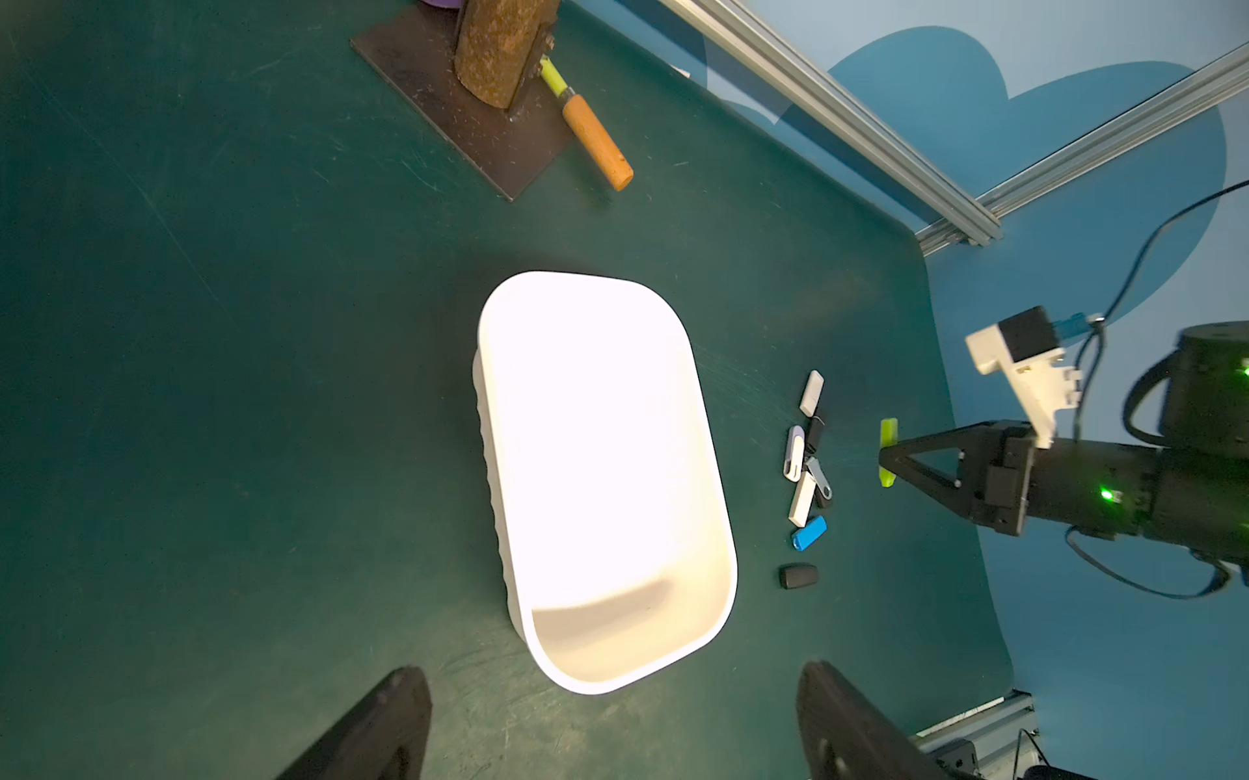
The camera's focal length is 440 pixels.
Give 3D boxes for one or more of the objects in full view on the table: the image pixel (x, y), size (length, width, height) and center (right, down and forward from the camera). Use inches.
- white plastic bin: [617, 548], [9.2, 6.4, 2.6], [-0.8, 2.0, 11.8] in

